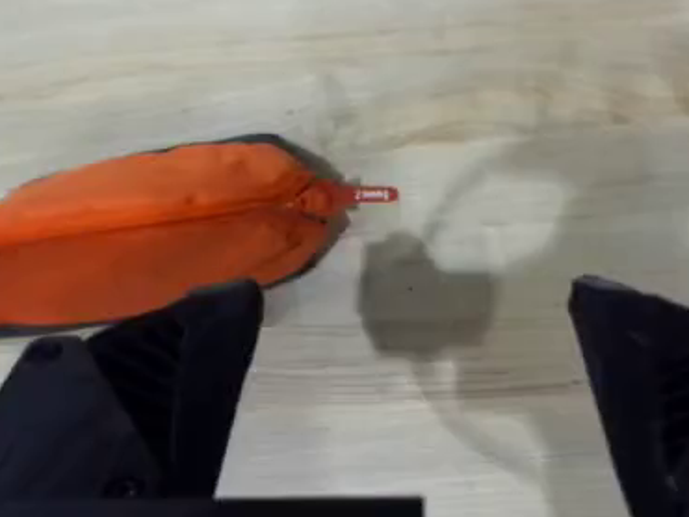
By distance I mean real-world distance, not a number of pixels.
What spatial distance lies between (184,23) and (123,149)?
0.079 m

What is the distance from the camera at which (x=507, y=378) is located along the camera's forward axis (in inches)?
13.85

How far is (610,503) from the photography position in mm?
341

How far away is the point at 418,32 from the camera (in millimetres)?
355

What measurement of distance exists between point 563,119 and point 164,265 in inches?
8.27

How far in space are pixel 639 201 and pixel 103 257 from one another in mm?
261

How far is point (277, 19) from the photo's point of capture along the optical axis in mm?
374

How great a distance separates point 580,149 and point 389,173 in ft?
0.329

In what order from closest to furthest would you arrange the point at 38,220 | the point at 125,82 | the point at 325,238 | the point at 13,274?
1. the point at 38,220
2. the point at 13,274
3. the point at 325,238
4. the point at 125,82

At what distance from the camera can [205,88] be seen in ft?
1.270

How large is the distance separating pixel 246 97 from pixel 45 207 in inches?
4.78

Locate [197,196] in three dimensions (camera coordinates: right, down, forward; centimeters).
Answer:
(-6.4, -2.8, 30.8)

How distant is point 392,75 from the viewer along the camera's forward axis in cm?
36.0

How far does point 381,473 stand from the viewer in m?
0.371

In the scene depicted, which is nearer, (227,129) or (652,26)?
(652,26)

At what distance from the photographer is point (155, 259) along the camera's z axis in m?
0.329

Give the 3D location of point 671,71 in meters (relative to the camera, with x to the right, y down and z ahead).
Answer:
(0.163, -0.093, 0.324)

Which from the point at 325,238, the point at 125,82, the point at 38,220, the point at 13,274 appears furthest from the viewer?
the point at 125,82

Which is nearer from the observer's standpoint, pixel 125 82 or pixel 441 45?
pixel 441 45

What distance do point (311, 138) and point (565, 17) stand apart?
14.7cm

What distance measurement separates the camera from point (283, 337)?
1.254 ft

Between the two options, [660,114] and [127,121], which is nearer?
[660,114]

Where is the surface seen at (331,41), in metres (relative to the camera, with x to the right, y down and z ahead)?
(-0.007, -0.117, 0.367)
